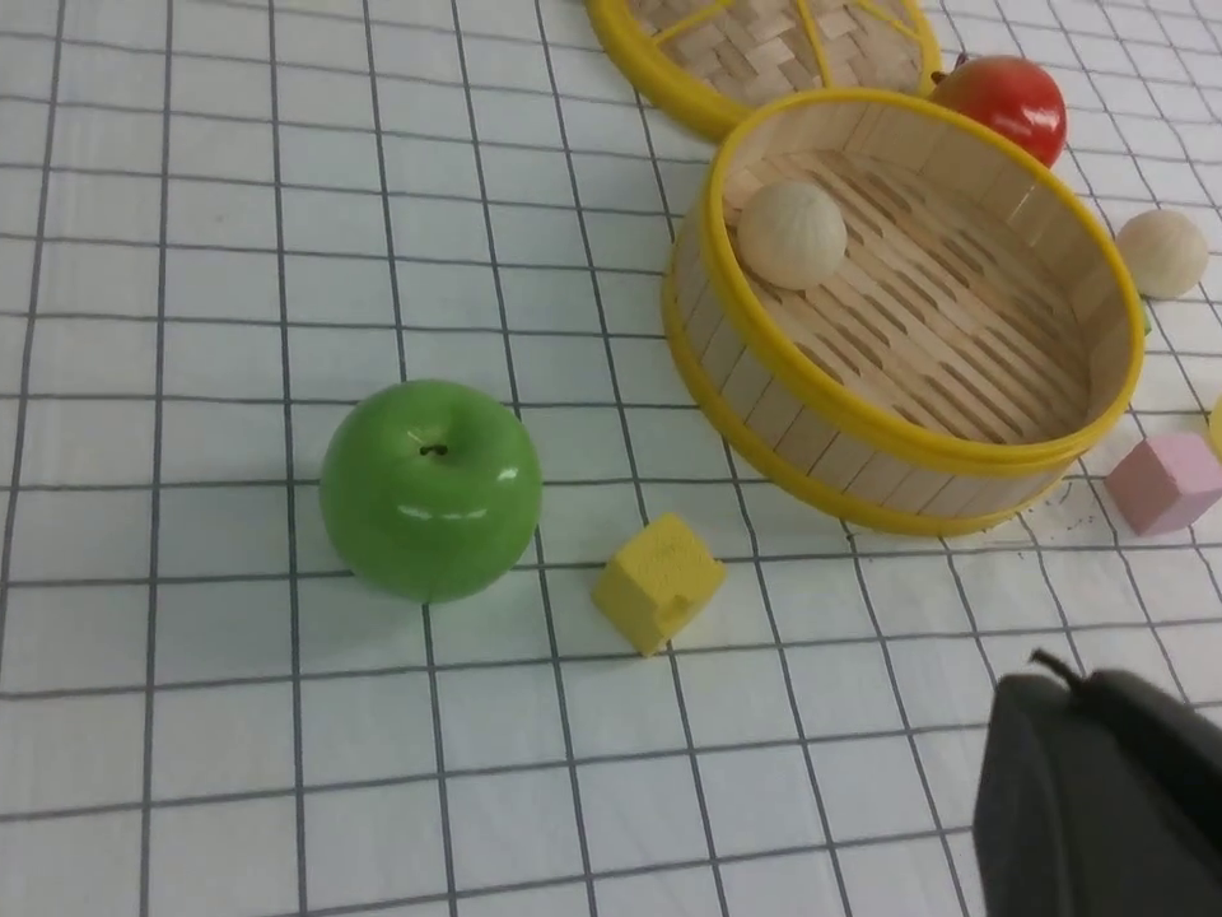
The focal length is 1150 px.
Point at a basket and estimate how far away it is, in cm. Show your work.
Position in the image: (915, 386)
Endpoints: (725, 141), (1059, 476)
Apparent size = √((1059 − 725)² + (476 − 141)²) = 473 px
Physical size ≈ 21.4 cm
Depth = focal length × physical size ÷ apparent size = 1150 × 21.4 ÷ 473 = 52.0 cm
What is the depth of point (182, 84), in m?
0.555
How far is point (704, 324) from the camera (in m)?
0.520
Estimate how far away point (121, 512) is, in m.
0.431
